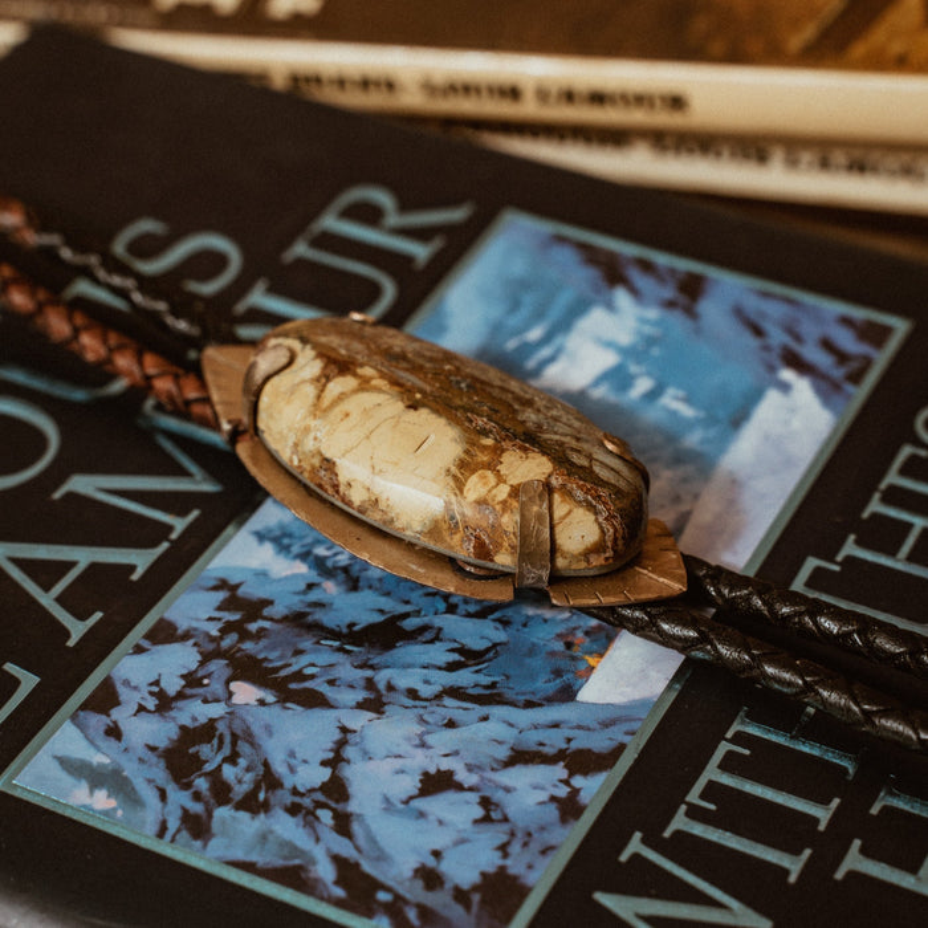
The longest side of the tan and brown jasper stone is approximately 4 centimeters.
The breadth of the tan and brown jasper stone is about 2 centimeters.
